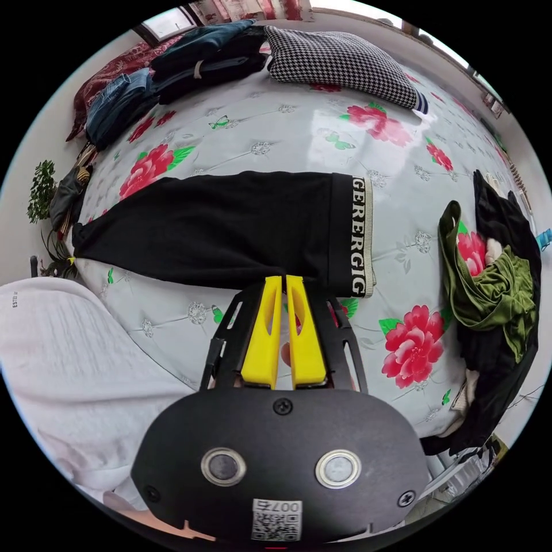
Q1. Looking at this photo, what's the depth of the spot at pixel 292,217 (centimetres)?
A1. 20.0 cm

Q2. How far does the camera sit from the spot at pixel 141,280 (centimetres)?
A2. 23.8 cm

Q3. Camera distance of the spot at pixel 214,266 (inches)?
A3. 8.3 in

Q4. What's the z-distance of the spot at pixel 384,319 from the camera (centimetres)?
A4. 18.8 cm

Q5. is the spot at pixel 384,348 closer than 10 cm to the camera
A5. no

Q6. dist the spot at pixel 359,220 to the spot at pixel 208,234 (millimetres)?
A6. 204 mm

